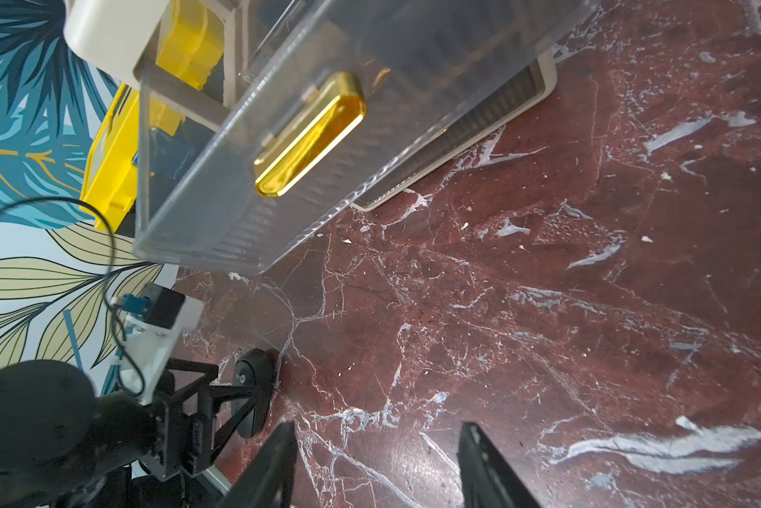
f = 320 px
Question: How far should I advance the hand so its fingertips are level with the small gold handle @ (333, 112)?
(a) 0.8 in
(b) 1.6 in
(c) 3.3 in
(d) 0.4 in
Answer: b

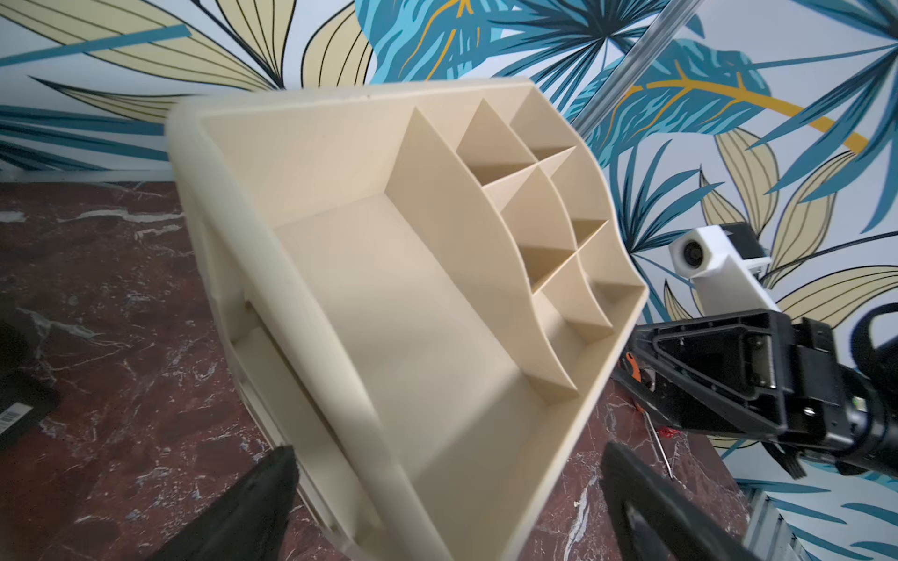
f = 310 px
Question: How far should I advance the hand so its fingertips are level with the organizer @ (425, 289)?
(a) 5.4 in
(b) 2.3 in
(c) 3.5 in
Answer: c

